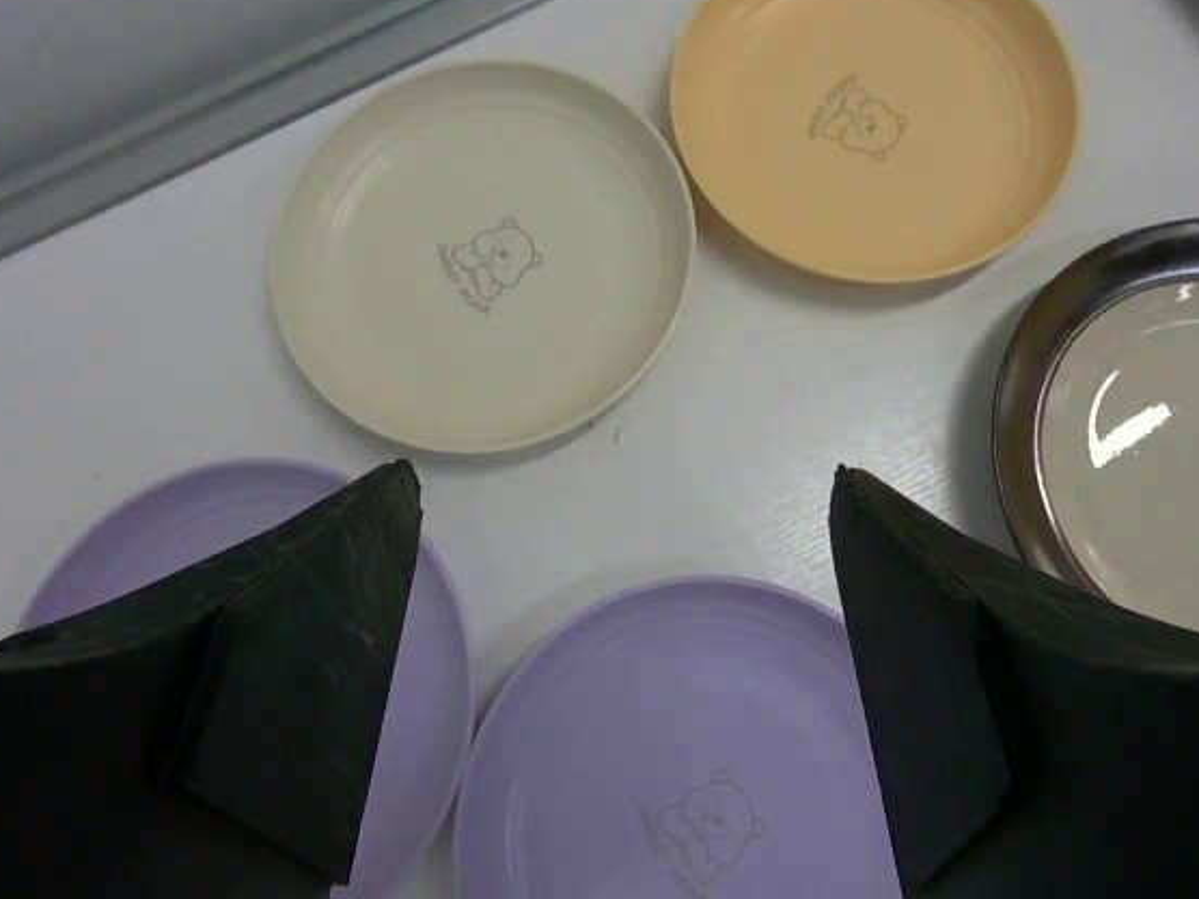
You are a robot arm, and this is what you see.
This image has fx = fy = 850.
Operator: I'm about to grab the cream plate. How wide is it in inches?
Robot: 7.6 inches
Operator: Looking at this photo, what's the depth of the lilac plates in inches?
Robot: 13.8 inches
